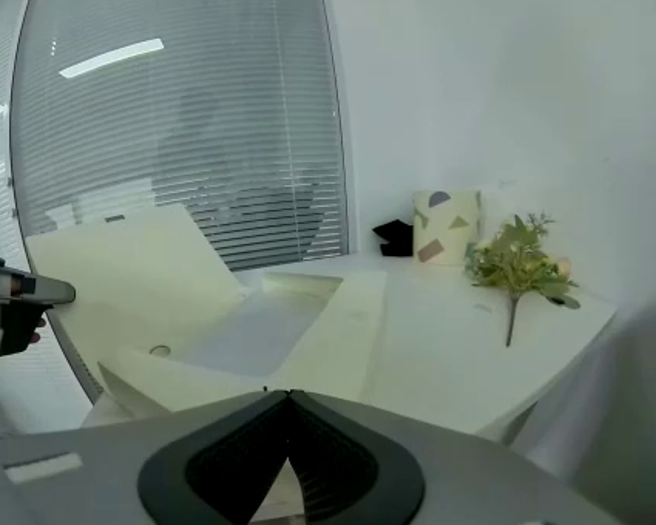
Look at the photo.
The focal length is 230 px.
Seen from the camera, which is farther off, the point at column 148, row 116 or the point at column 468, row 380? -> the point at column 148, row 116
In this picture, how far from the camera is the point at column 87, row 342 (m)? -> approx. 0.189m
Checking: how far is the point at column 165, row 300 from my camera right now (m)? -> approx. 0.311m
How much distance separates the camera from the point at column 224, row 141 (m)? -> approx. 0.584m
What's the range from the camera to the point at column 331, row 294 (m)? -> approx. 0.385m
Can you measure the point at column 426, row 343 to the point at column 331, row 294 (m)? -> approx. 0.168m
